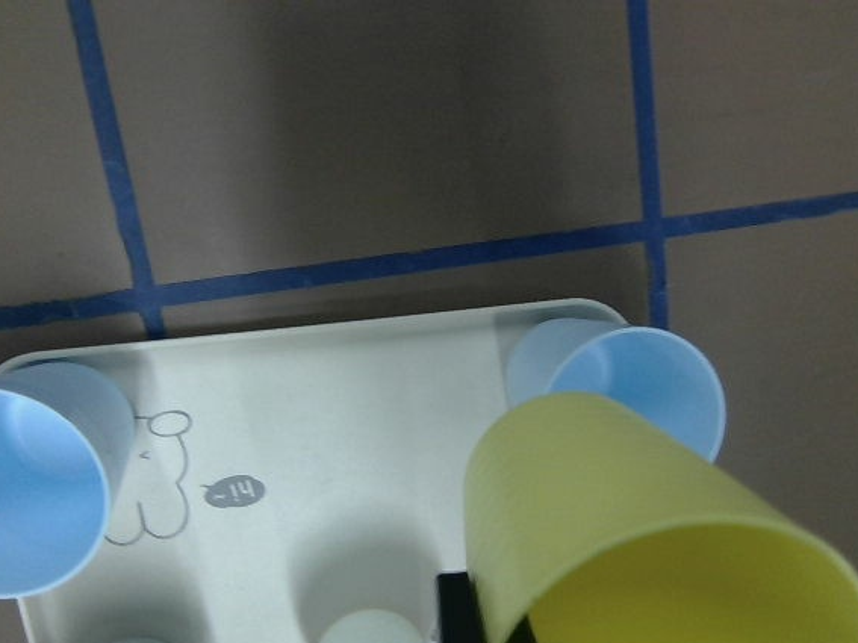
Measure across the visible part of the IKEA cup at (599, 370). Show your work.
Actual size ≈ 9.5 cm
Endpoints: (514, 347), (724, 405)
Size in the image = √((724 - 514)² + (405 - 347)²) = 218 px
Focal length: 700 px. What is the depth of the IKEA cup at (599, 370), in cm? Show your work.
Distance from the camera = focal length × actual size / size in the image = 700 × 9.5 / 218 = 30.5 cm
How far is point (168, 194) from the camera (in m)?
0.30
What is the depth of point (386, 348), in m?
0.33
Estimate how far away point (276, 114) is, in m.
0.30
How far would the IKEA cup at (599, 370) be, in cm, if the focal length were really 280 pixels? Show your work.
Distance from the camera = focal length × actual size / size in the image = 280 × 9.5 / 218 = 12.2 cm
